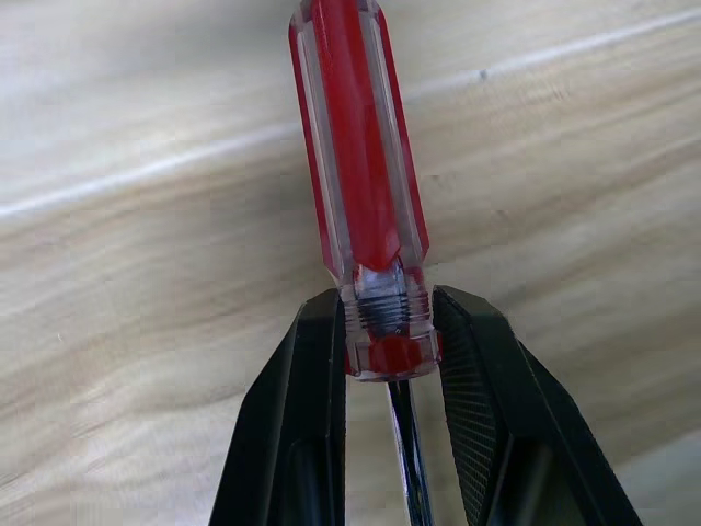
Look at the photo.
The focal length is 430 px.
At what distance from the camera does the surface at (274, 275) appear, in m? 0.133
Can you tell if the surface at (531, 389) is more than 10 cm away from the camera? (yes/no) No.
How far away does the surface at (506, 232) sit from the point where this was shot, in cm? 13.8
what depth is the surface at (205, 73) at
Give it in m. 0.143
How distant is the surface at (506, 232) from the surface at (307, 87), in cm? 7.7
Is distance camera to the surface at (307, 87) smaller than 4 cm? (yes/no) No.
